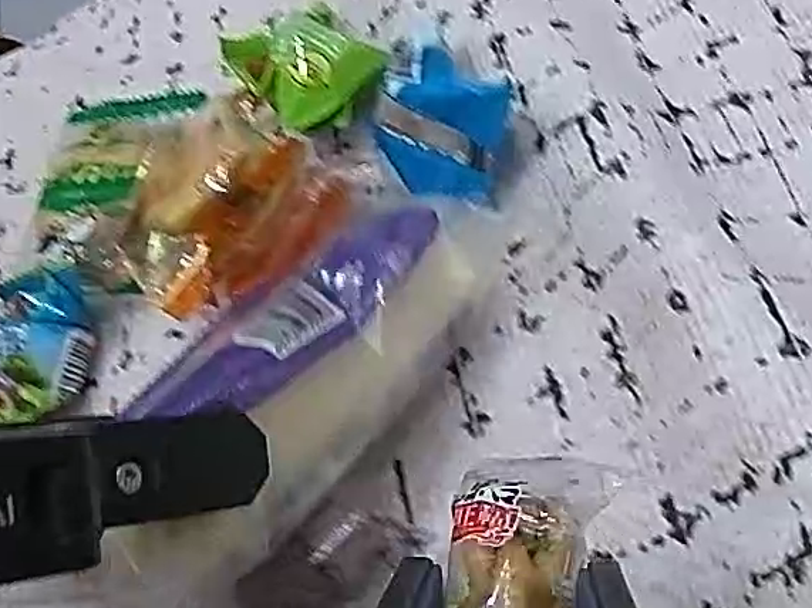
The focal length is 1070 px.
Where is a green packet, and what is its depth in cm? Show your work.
Location: (305, 61)
Edge pixels: (264, 99), (336, 21)
Size in the image = √((336 − 264)² + (99 − 21)²) = 106 px
True size ≈ 3.3 cm
Distance = focal length × true size / size in the image = 1070 × 3.3 / 106 = 33.3 cm
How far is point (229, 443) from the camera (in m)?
0.18
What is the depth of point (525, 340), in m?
0.26
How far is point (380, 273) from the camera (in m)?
0.24
